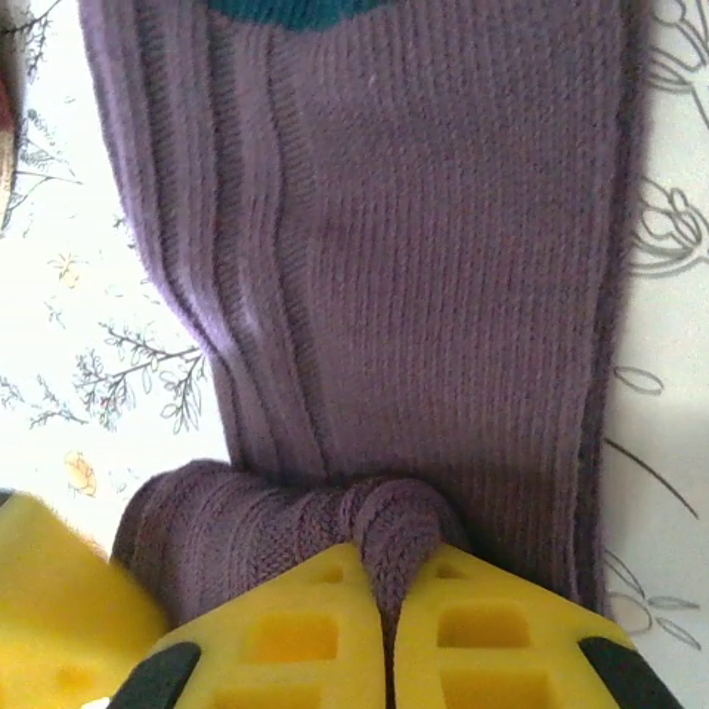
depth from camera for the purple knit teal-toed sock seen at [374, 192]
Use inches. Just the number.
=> 3.5
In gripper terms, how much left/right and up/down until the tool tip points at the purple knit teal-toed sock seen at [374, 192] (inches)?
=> left by 0.1, up by 2.2
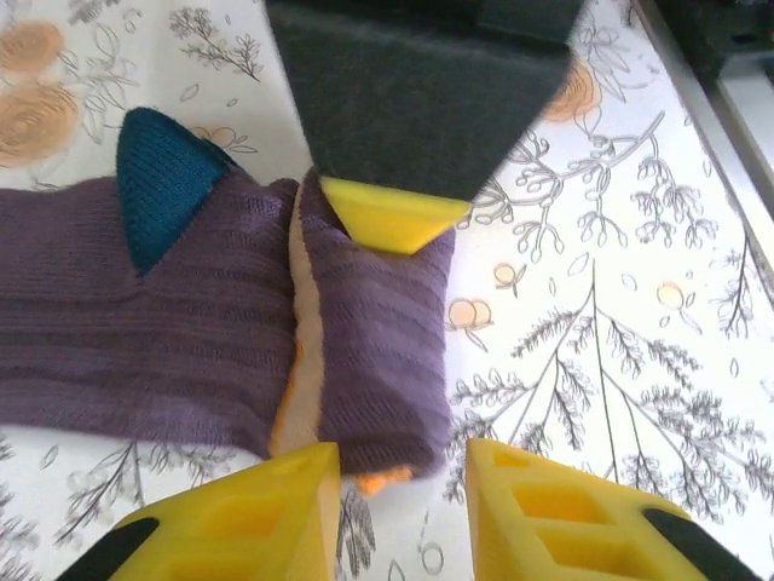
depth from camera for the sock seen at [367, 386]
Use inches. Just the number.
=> 4.1
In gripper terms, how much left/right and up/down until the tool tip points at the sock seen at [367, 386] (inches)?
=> left by 0.3, up by 0.3
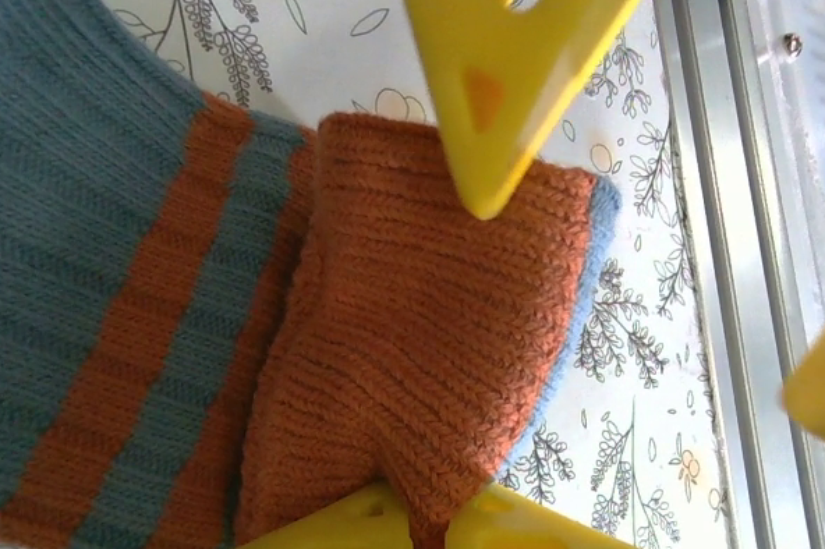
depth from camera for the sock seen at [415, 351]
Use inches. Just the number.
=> 3.1
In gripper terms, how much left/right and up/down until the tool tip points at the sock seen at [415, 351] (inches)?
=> left by 0.1, up by 1.3
